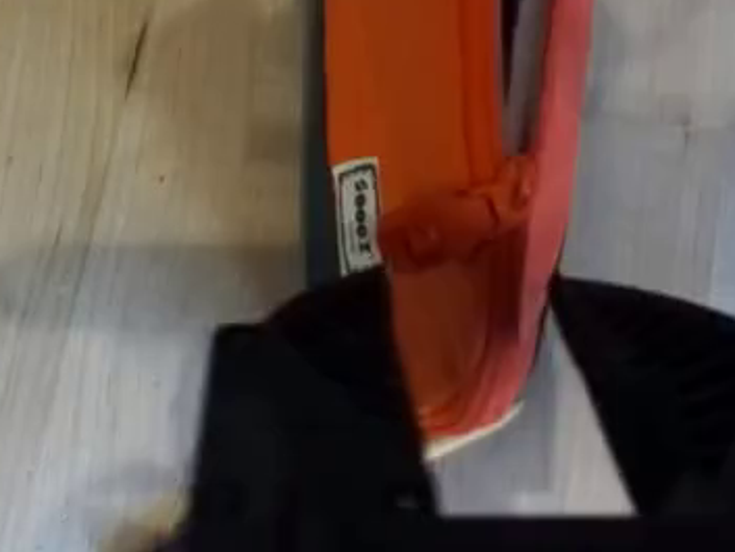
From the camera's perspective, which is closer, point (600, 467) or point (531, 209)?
point (531, 209)

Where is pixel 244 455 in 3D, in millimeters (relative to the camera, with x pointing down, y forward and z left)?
(26, 110, 18)

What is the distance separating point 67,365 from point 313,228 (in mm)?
96

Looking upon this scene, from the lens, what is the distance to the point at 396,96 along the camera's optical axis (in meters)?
0.221

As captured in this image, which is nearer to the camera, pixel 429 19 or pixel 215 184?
pixel 429 19

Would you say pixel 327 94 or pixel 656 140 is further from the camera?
pixel 656 140

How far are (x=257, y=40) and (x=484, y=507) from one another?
186 mm

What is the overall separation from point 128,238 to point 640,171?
0.635 ft

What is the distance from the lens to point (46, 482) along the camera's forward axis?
24.2 cm

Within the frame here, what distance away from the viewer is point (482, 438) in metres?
0.274

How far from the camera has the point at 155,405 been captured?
0.252m

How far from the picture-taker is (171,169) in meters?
0.263

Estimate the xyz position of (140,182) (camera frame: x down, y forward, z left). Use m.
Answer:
(-0.033, 0.261, 0.080)

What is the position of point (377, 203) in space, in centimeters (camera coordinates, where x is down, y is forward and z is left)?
(-2.2, 22.6, -0.3)

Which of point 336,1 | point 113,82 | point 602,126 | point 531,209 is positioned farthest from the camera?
point 602,126

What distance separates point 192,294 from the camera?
0.851 feet

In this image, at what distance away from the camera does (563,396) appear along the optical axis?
28.2 cm

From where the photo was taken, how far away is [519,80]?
0.681 ft

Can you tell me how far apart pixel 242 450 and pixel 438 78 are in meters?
0.135

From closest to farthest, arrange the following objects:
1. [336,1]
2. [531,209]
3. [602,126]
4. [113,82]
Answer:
[531,209] → [336,1] → [113,82] → [602,126]

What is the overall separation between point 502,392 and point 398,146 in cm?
7.6

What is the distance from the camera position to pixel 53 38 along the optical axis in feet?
0.857

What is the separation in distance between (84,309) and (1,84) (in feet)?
0.281
